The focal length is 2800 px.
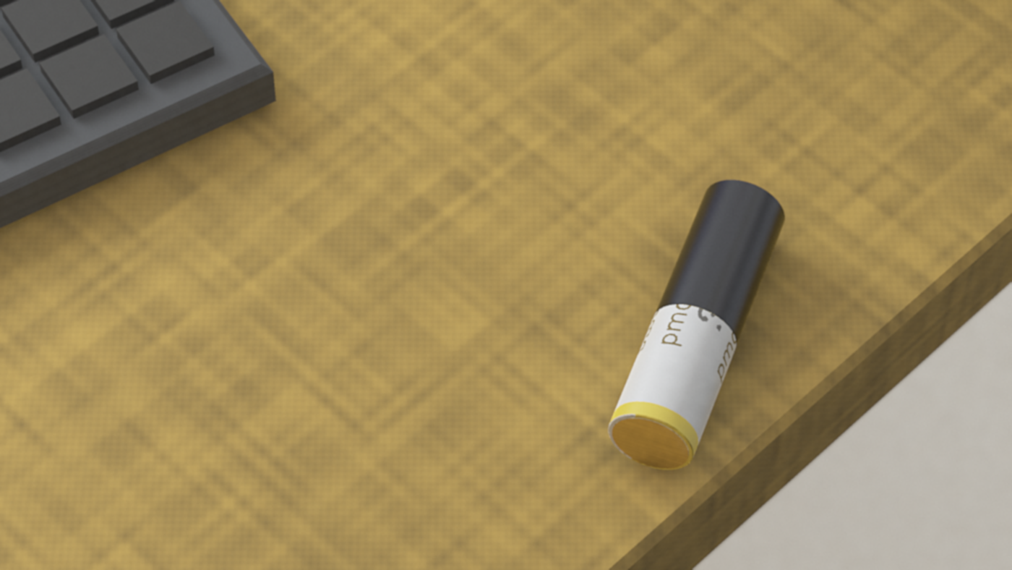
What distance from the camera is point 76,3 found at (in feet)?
2.06

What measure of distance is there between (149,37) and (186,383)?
84 mm

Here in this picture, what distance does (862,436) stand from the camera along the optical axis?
5.138ft

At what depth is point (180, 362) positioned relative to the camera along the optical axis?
1.937 feet

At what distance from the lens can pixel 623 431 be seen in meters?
0.57

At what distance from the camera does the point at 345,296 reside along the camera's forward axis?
601 millimetres

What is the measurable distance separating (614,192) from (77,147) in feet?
0.39

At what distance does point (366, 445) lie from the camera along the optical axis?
1.898 feet

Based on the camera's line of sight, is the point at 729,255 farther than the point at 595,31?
No

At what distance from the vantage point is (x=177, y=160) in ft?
2.04

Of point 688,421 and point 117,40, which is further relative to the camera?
point 117,40

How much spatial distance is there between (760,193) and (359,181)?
9.0cm

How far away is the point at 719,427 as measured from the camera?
58.2cm

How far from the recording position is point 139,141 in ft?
2.01

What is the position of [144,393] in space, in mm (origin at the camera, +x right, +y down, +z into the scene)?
(-76, 23, 586)

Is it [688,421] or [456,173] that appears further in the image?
[456,173]

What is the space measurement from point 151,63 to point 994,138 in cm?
18.9

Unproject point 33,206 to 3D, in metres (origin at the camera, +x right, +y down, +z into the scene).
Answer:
(-0.103, -0.017, 0.610)

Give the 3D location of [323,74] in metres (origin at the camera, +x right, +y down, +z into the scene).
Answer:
(-0.042, -0.048, 0.638)

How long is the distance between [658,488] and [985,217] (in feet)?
0.34

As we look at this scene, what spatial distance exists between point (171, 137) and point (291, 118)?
0.03m
